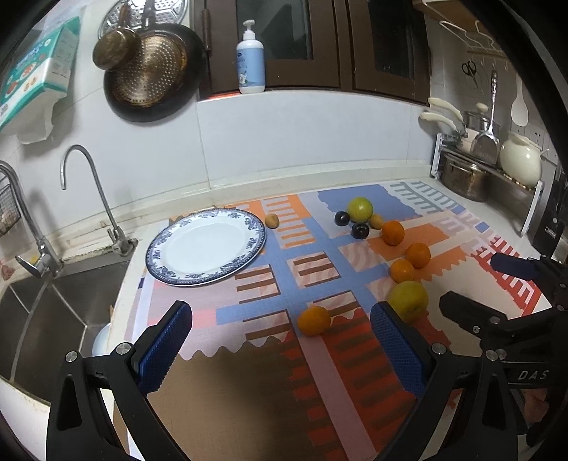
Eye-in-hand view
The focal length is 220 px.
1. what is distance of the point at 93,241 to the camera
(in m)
Depth: 0.418 m.
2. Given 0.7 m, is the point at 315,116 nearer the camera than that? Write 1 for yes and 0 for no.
1
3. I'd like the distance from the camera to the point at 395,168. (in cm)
57.1 cm from the camera.
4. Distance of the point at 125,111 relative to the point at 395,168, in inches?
~28.2 in
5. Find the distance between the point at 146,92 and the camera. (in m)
The point at 146,92 sits about 0.282 m away.
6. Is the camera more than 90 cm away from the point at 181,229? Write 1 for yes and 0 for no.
0
